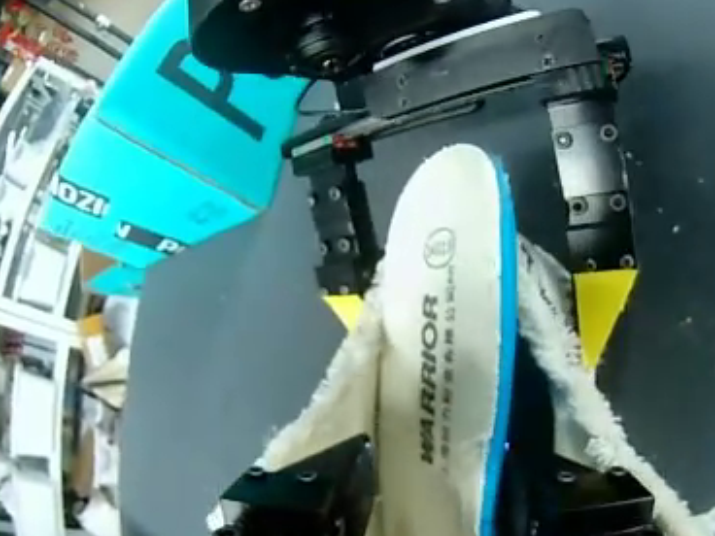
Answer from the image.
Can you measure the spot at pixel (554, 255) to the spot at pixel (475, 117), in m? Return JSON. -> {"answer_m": 0.096}
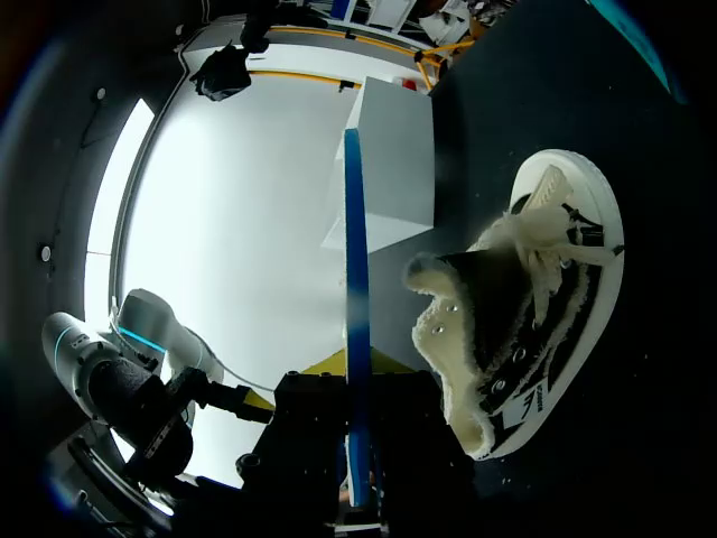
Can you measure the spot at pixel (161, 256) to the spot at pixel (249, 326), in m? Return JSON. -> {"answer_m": 0.897}
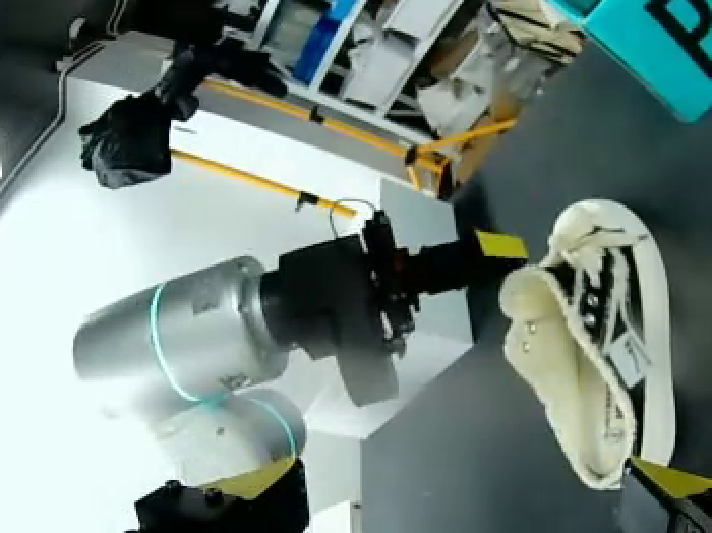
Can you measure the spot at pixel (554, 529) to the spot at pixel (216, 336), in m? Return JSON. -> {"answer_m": 0.334}
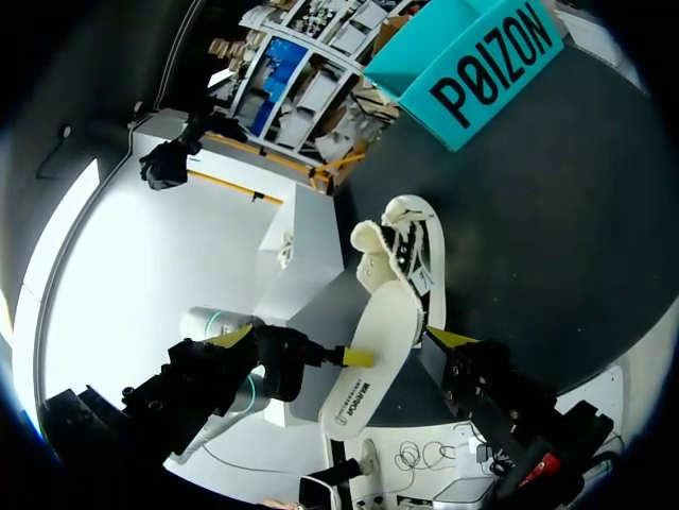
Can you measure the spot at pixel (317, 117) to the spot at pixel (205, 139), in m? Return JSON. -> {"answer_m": 1.244}
